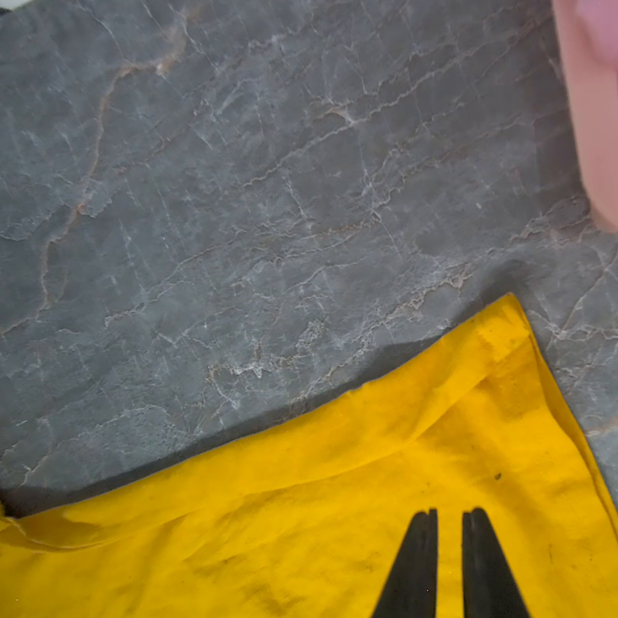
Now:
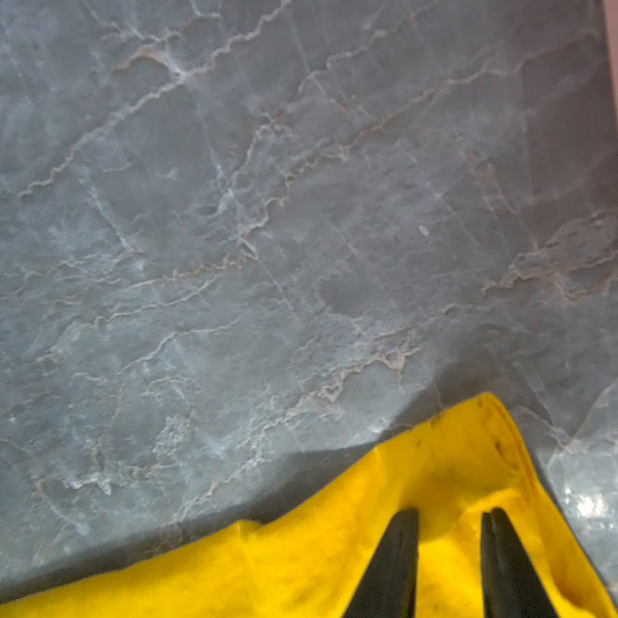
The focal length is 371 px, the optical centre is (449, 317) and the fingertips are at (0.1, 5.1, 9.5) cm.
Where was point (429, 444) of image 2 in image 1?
[475, 332]
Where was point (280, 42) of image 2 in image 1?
[408, 107]
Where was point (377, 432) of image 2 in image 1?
[442, 328]
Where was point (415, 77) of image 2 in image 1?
[479, 125]
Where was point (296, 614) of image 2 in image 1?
[388, 438]
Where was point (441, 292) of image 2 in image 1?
[486, 241]
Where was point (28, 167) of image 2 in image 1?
[253, 169]
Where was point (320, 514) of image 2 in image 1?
[407, 373]
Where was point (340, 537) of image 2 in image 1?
[418, 391]
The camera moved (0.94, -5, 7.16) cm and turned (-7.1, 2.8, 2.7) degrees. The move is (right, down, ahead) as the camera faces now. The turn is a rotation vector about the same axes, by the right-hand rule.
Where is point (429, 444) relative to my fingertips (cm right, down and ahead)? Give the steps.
Same point in image 1: (475, 332)
Lens distortion: small
With the camera's turn undone = (475, 332) rotated by (7.1, -2.8, -2.7) degrees = (456, 285)
Disparity in y = 285 - 444 = -159 px
Pixels from centre = 285 - 317 = -32 px
Depth = (focal length * move down - pixels from centre * move ahead) / disparity = (371 * (-5) - (-32) * 7.16) / (-159) = (-1855 - (-229.12)) / (-159) = -1625.88 / (-159) = 10.2 cm
Right of the camera ≈ -0.5 cm
Down from the camera ≈ 3.3 cm
Offset = (right, down, depth) - fingertips = (-0.5, 3.3, 10.2) - (0.1, 5.1, 9.5) = (-0.6, -1.8, 0.7) cm
Would closing now pinch that exact spot? maybe
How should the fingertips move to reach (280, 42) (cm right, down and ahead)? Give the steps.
Same point in image 1: (408, 107)
Lens distortion: small
With the camera's turn undone = (408, 107) rotated by (7.1, -2.8, -2.7) degrees = (373, 42)
Disparity in x = 373 - 280 = 93 px
Pixels from centre = 373 - 449 = -76 px
Depth = (focal length * move right - pixels from centre * move ahead) / disparity = (371 * 0.94 - (-76) * 7.16) / 93 = (348.74 - (-544.16)) / 93 = 892.9 / 93 = 9.6 cm
Right of the camera ≈ -4.4 cm
Down from the camera ≈ -6.7 cm
Offset = (right, down, depth) - fingertips = (-4.4, -6.7, 9.6) - (0.1, 5.1, 9.5) = (-4.5, -11.8, 0.1) cm
Would closing now pinch that exact spot? no
